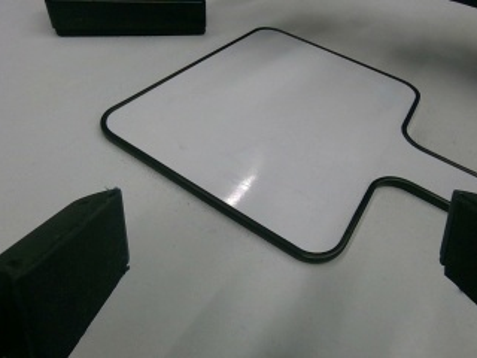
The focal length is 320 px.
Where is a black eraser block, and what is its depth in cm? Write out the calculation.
Pixel: (82, 18)
Opposite edges: (51, 17), (204, 17)
Apparent size = 204 - 51 = 153 px
Actual size ~ 12.2 cm
Distance = focal length * actual size / apparent size = 320 * 12.2 / 153 = 25.5 cm
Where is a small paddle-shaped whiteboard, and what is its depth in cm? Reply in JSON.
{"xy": [269, 127], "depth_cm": 21.3}
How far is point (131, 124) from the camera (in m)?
0.199
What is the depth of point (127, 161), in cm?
18.1
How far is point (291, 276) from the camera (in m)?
0.148
